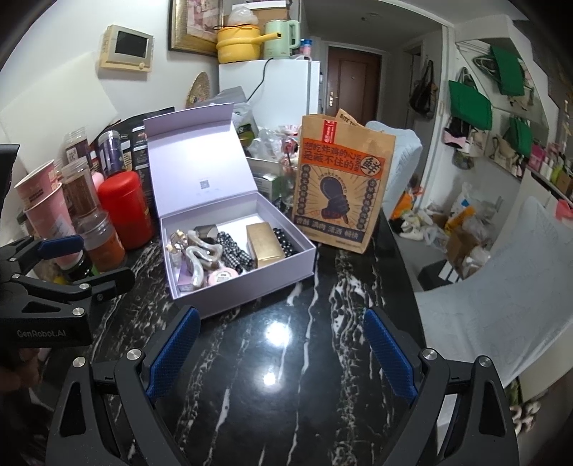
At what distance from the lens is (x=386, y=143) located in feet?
0.93

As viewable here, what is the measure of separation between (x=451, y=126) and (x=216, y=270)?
2016mm

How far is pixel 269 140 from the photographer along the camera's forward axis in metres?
0.56

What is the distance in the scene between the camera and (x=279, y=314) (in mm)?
308

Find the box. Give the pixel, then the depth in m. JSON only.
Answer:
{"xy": [251, 287], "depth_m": 0.310}

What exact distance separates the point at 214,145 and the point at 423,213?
1.96 meters

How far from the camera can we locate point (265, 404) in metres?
0.21

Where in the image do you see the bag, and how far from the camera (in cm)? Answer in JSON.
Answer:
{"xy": [340, 186], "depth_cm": 35.7}

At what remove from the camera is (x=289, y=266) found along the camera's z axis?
32.7 cm

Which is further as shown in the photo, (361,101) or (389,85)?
(361,101)

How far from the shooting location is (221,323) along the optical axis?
0.963 feet

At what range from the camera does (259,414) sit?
0.643ft

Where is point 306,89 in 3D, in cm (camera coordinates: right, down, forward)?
(11.7, -75.4, 87.3)

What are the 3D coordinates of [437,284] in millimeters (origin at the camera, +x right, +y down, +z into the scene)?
(968, 249, 1113)

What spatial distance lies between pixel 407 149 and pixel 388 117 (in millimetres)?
3130

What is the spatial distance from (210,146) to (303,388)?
50.7 centimetres

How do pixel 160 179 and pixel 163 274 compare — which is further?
pixel 160 179

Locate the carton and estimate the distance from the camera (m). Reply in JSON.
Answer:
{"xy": [265, 240], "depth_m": 0.373}

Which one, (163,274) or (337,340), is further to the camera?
(163,274)

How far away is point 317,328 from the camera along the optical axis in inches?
11.45
